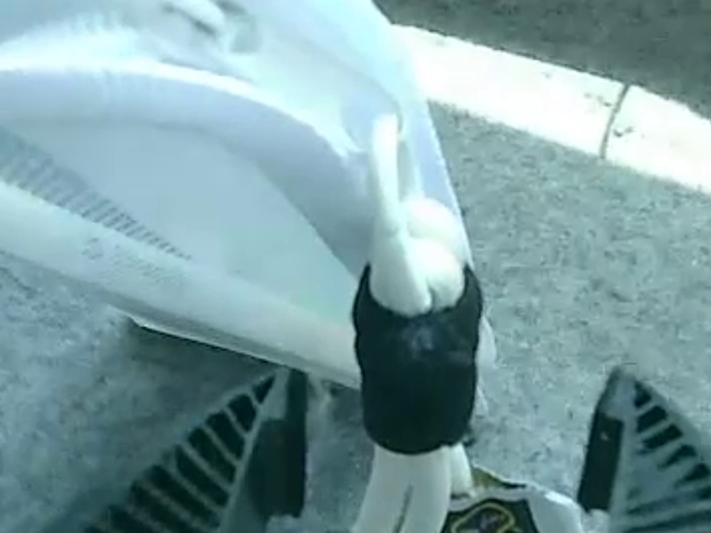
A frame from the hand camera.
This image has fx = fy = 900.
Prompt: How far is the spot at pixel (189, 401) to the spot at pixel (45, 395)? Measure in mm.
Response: 48 mm

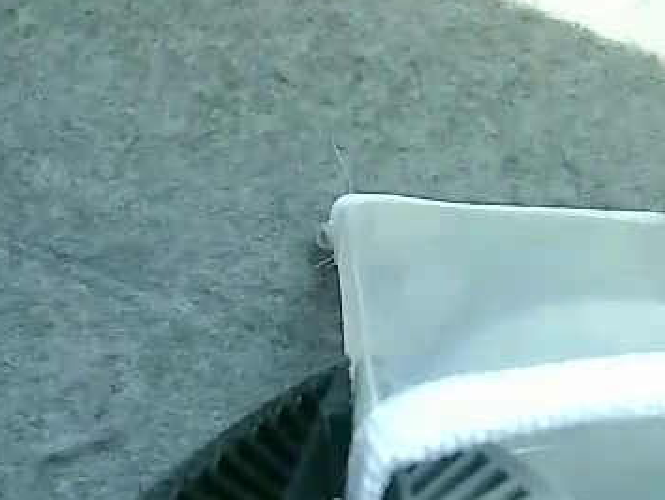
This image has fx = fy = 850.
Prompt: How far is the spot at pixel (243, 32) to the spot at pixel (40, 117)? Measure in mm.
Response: 80 mm

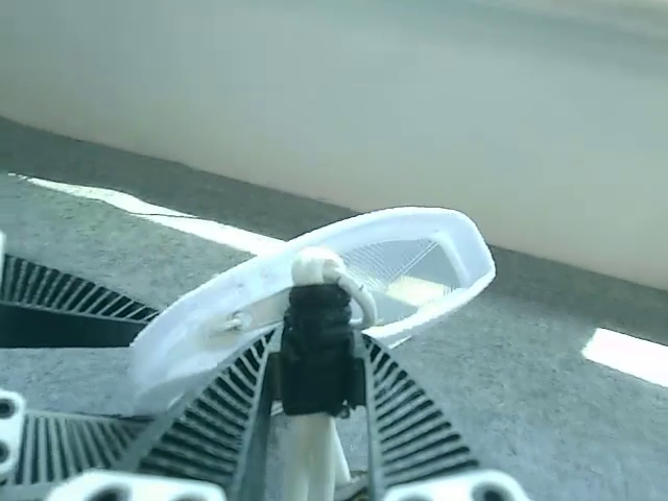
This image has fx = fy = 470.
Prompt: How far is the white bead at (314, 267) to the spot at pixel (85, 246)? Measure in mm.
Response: 388 mm

